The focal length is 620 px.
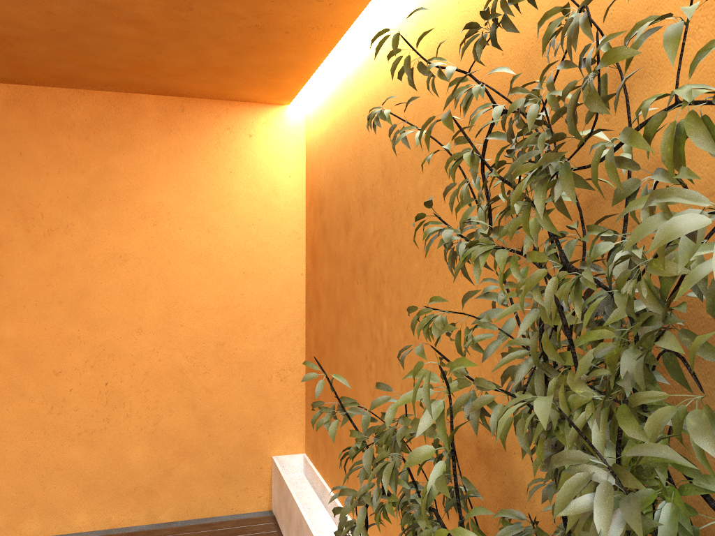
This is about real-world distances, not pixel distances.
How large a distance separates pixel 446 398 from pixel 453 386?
911mm

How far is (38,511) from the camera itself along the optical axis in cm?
413

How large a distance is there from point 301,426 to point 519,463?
303 cm

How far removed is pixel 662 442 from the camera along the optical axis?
37.4 inches

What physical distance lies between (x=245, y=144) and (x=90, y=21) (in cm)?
162

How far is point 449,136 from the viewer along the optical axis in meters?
2.26

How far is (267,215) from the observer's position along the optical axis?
14.9 ft

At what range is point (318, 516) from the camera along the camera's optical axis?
386 centimetres

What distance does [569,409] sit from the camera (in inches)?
37.7

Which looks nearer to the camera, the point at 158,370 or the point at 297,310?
the point at 158,370

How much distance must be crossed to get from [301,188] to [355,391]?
5.92ft

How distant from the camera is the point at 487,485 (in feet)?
6.55

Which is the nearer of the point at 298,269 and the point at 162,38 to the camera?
the point at 162,38

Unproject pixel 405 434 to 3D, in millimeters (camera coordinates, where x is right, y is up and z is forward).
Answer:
(112, -389, 1447)

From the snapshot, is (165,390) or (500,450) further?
(165,390)

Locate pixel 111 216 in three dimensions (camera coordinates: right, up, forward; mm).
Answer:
(-1683, 351, 4234)

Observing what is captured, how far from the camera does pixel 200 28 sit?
3071 mm

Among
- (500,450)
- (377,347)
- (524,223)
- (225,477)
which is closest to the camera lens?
(524,223)

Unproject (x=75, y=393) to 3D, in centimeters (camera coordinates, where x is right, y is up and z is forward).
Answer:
(-191, -85, 418)

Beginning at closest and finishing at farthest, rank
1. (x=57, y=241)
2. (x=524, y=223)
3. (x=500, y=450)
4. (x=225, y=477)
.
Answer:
(x=524, y=223)
(x=500, y=450)
(x=57, y=241)
(x=225, y=477)

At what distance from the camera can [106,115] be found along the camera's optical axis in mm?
4217

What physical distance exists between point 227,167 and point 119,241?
91cm

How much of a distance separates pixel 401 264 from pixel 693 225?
6.70 ft
